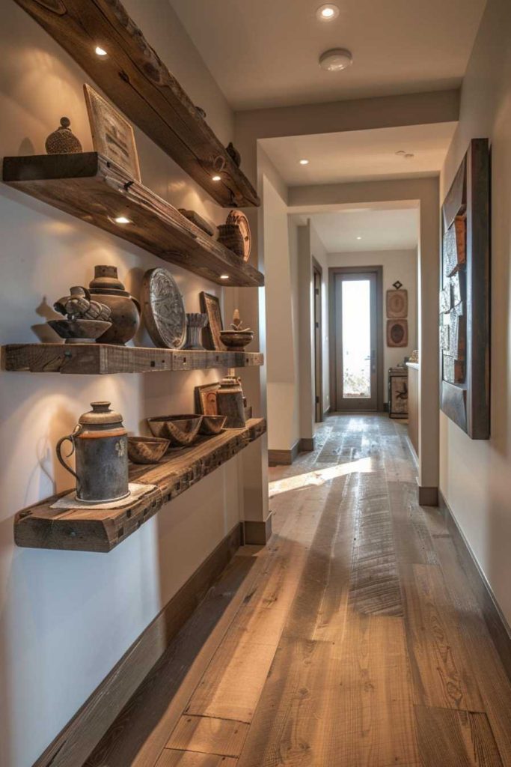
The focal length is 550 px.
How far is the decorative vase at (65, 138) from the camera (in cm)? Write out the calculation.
Edges: (63, 116), (63, 154)
Actual span ≈ 9.0 cm
Span in pixels = 154 - 116 = 38 px
Distance from the camera = focal length * actual span / span in pixels = 550 * 9.0 / 38 = 130.3 cm
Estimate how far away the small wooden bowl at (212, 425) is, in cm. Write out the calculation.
Edges: (200, 426), (225, 426)
Actual span ≈ 10.4 cm
Span in pixels = 225 - 200 = 25 px
Distance from the camera = focal length * actual span / span in pixels = 550 * 10.4 / 25 = 228.8 cm
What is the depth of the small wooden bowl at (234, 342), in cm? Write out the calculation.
Edges: (220, 338), (253, 337)
Actual span ≈ 15.6 cm
Span in pixels = sqrt((253 - 220)^2 + (338 - 337)^2) = 33 px
Distance from the camera = focal length * actual span / span in pixels = 550 * 15.6 / 33 = 260.0 cm
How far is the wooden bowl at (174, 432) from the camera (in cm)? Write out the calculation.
Edges: (146, 424), (202, 422)
Actual span ≈ 20.5 cm
Span in pixels = sqrt((202 - 146)^2 + (424 - 422)^2) = 56 px
Distance from the camera = focal length * actual span / span in pixels = 550 * 20.5 / 56 = 201.3 cm
